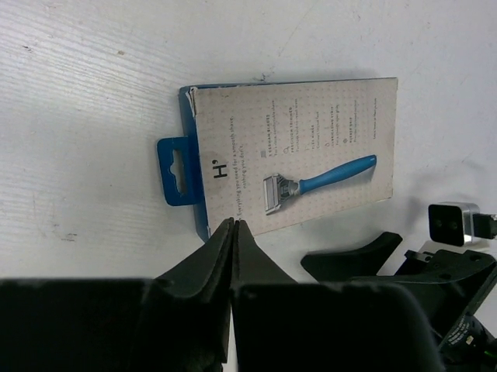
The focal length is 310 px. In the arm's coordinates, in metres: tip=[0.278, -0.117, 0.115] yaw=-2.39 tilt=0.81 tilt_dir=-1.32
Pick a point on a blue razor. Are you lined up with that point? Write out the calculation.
Blue razor: at (280, 189)
Spot straight below the gripper: (189, 191)
Error right in the picture ≈ 0.065 m
Error up in the picture ≈ -0.001 m
Picture right, in the arm's axes = (cos(yaw), sin(yaw)) = (cos(-2.39), sin(-2.39)) = (-0.731, -0.683)
Picture up, in the arm's axes = (-sin(yaw), cos(yaw)) = (0.683, -0.731)
Move = error right × picture right + error up × picture up = 0.065 × (-0.731, -0.683) + (-0.001) × (0.683, -0.731) = (-0.048, -0.044) m
Goal = tip + move = (0.278, -0.117) + (-0.048, -0.044) = (0.230, -0.161) m
Length of the move = √((-0.048)² + (-0.044)²) = 0.065 m
Lined up (within 0.02 m)? 0.065 ≥ 0.02, so no
